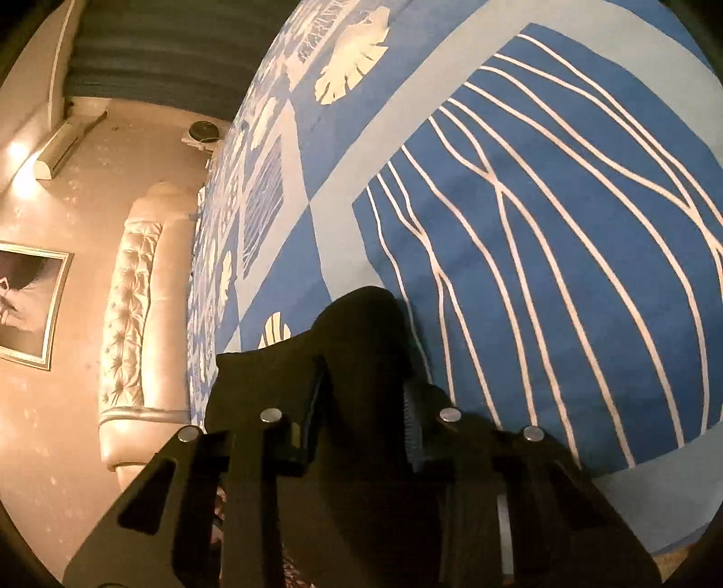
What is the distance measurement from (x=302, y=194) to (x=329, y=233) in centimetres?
7.4

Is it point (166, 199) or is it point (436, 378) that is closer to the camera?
point (436, 378)

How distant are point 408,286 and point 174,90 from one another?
3.467 meters

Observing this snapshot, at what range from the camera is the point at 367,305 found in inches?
4.69

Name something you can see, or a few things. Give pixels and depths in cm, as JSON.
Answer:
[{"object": "cream tufted headboard", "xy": [131, 290], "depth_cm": 120.8}, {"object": "pants", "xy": [362, 335], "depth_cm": 11.1}]

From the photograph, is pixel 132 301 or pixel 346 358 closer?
pixel 346 358

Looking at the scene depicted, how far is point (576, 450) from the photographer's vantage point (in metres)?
0.054

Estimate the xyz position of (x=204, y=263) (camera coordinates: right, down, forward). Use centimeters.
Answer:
(-57.8, -10.9, 90.1)

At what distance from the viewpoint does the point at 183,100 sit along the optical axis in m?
2.020

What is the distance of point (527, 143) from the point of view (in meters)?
0.076

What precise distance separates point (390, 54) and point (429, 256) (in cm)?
16.3

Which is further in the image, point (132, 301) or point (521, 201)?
point (132, 301)

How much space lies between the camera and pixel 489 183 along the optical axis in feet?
0.295

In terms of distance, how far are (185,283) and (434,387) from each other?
166.0 cm

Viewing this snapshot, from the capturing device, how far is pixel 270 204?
1.001 feet

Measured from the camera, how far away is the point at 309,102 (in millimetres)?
258

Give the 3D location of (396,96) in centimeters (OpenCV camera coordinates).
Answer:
(2.1, -11.9, 13.7)

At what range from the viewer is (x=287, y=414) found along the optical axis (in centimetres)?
7.4
